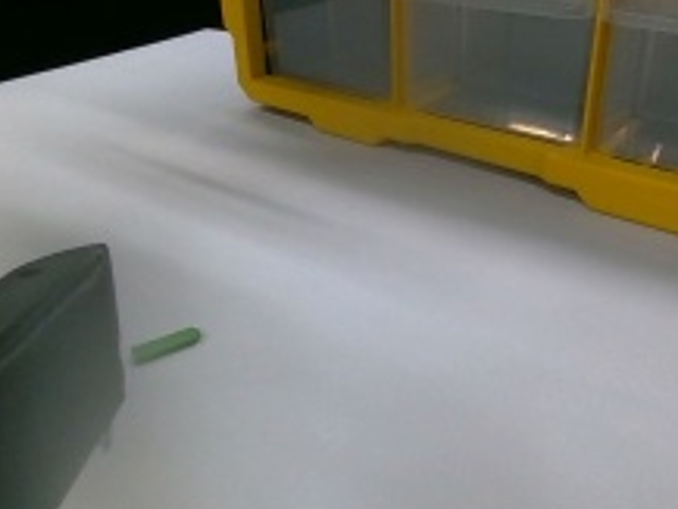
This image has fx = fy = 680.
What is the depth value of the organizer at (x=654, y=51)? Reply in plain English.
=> Approximately 29.4 cm.
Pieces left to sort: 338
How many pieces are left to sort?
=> 338 pieces
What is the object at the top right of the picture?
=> A yellow-framed organizer with clear compartments
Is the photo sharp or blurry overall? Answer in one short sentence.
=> The photo is somewhat blurry, with soft edges throughout.
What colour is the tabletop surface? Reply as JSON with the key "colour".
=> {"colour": "white"}
